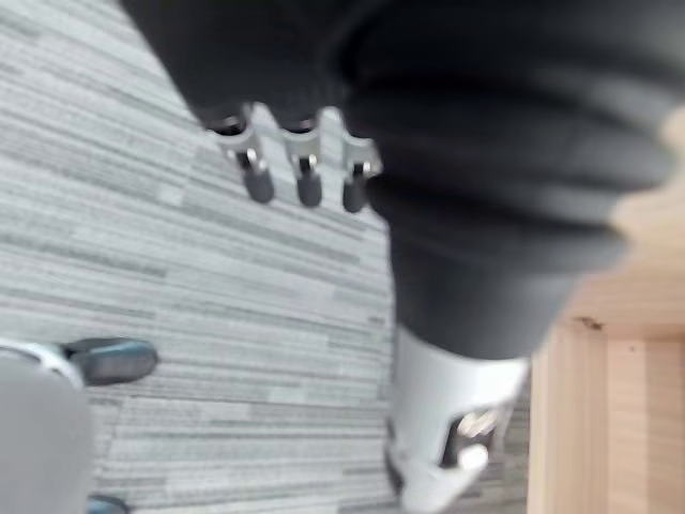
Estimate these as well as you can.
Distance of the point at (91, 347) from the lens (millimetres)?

That's 477 millimetres.

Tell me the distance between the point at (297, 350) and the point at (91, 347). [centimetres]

Best guess: 33.6 centimetres.

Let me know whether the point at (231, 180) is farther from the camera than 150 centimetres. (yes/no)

no

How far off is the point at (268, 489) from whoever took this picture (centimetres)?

Depth: 61.2 centimetres.

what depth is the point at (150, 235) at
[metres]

It's 0.568 metres away.

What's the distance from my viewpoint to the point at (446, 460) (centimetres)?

It's roughly 8.5 centimetres from the lens.

